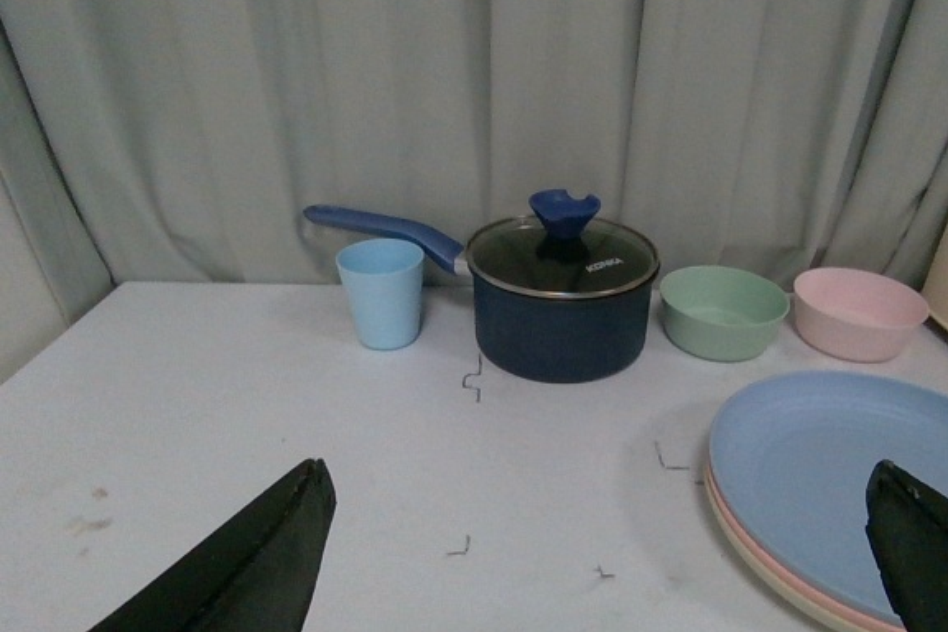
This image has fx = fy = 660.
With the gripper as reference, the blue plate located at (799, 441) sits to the right.
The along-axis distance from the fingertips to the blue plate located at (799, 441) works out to 30.3 centimeters.
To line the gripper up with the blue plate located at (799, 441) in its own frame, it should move 19.5 centimeters right and 24.9 centimeters down.
